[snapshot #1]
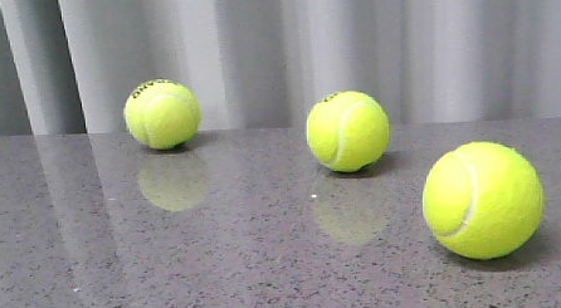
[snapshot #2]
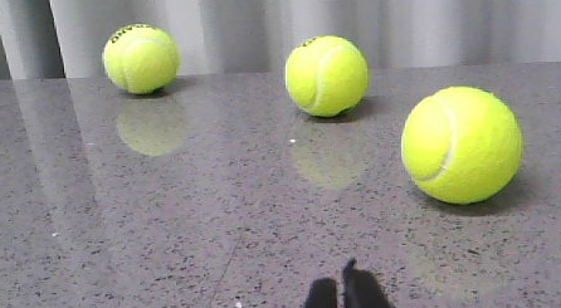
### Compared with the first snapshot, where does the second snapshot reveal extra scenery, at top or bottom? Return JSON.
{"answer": "bottom"}

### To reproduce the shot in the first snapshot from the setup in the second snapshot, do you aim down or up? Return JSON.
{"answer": "up"}

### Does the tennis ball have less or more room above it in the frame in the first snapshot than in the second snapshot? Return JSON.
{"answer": "more"}

